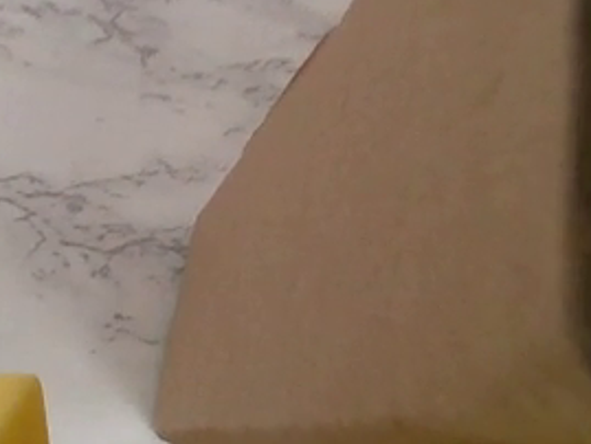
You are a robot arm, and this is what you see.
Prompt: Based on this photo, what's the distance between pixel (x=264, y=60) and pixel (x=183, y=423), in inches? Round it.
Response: About 4 inches apart.

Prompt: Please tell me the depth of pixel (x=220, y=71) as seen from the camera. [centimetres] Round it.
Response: Maybe 22 centimetres.

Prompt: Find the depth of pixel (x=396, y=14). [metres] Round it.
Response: 0.09 metres.

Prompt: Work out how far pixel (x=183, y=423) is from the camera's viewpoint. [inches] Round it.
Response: Its depth is about 6 inches.

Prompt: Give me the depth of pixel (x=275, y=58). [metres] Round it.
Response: Around 0.23 metres.

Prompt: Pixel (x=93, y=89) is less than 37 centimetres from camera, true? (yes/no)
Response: Yes

